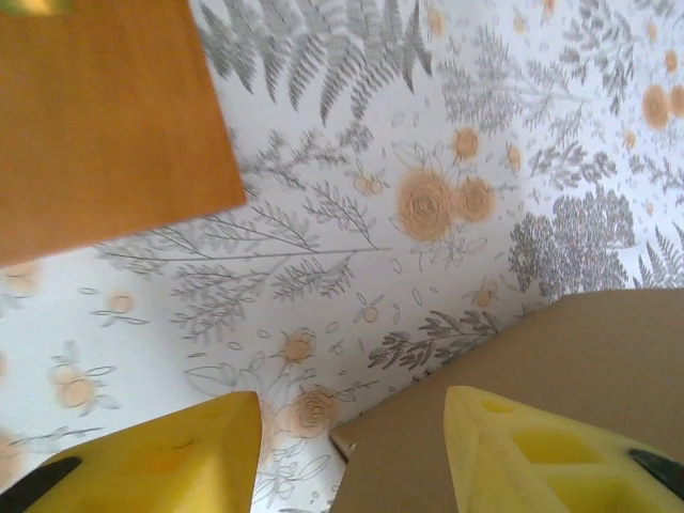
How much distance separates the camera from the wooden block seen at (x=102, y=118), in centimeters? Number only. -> 17.3
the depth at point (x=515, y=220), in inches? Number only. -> 11.9
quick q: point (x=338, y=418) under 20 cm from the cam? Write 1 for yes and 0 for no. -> 0
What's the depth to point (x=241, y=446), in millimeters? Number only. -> 79
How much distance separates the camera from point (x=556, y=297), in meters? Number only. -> 0.321
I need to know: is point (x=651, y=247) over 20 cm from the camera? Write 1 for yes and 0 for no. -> 1
